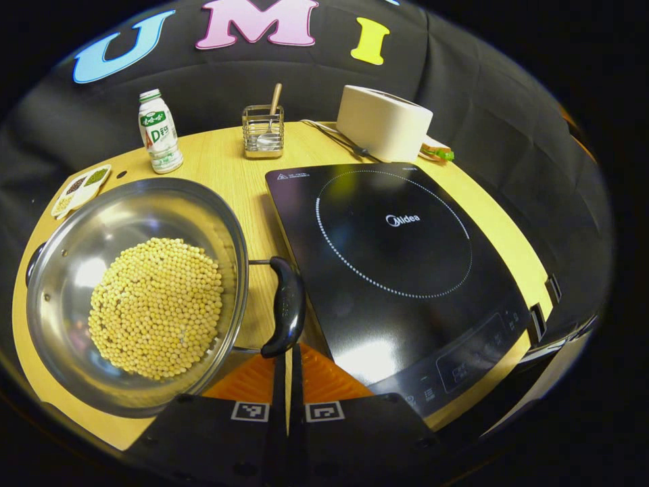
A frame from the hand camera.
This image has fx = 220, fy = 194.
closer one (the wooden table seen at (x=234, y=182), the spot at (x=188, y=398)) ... The spot at (x=188, y=398)
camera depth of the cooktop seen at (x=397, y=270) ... 190mm
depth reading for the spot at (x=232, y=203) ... 290mm
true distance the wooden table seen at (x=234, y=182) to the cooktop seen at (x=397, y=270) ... 289mm
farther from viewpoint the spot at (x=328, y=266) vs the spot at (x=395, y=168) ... The spot at (x=395, y=168)
